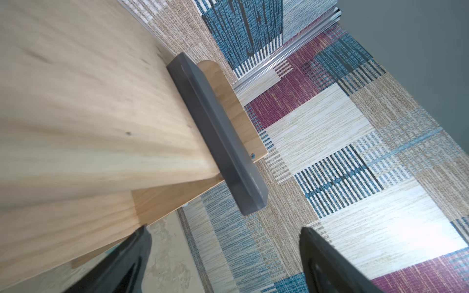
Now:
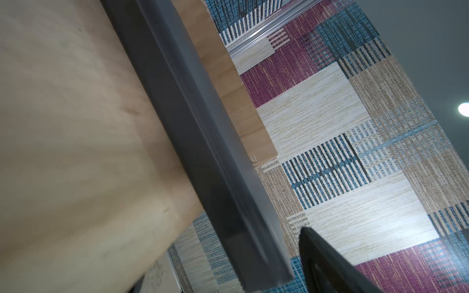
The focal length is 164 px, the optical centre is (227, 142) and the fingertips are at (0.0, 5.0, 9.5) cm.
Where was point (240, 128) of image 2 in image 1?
[243, 137]
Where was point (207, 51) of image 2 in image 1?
[221, 93]
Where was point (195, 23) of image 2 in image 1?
[214, 76]
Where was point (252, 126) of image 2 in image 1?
[251, 135]
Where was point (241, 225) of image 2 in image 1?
[239, 180]
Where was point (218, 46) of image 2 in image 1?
[228, 88]
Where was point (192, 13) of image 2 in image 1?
[212, 70]
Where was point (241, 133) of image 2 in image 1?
[243, 140]
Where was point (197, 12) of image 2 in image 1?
[215, 69]
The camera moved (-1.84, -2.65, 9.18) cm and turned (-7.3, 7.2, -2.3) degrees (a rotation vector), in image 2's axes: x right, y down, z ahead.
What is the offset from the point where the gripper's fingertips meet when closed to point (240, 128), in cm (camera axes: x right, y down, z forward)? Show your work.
Match in image 1: (243, 137)
Lens distortion: small
Without the rotation = (243, 137) rotated by (7.3, -7.2, 2.3) degrees = (223, 116)
Parallax in x = 223 - 240 = -17 px
Pixels from centre = 223 - 227 = -4 px
Depth = (focal length * move right - pixels from centre * move ahead) / parallax = (164 * (-1.84) - (-4) * 9.18) / (-17) = (-301.76 - (-36.72)) / (-17) = -265.04 / (-17) = 15.6 cm
Right of the camera = (x - centre x) * depth / focal length = (240 - 227) * 15.6 / 164 = 1.2 cm
Down from the camera = (y - centre y) * depth / focal length = (128 - 142) * 15.6 / 164 = -1.3 cm
From the fingertips = (right, down, depth) - fingertips = (1.2, -1.3, 15.6) - (0.0, 5.0, 9.5) = (1.2, -6.3, 6.1) cm
Would the fingertips close on that exact spot? no
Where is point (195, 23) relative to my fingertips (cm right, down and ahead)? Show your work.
Match in image 1: (214, 76)
Lens distortion: small
Without the rotation = (214, 76) rotated by (7.3, -7.2, 2.3) degrees = (195, 48)
Parallax in y = 48 - 23 = 25 px
Pixels from centre = 48 - 142 = -94 px
Depth = (focal length * move down - pixels from centre * move ahead) / parallax = (164 * (-2.65) - (-94) * 9.18) / 25 = (-434.6 - (-862.92)) / 25 = 428.32 / 25 = 17.1 cm
Right of the camera: about -3.2 cm
Down from the camera: about -11.6 cm
From the fingertips = (right, down, depth) - fingertips = (-3.2, -11.6, 17.1) - (0.0, 5.0, 9.5) = (-3.2, -16.6, 7.6) cm
Would the fingertips close on that exact spot? no
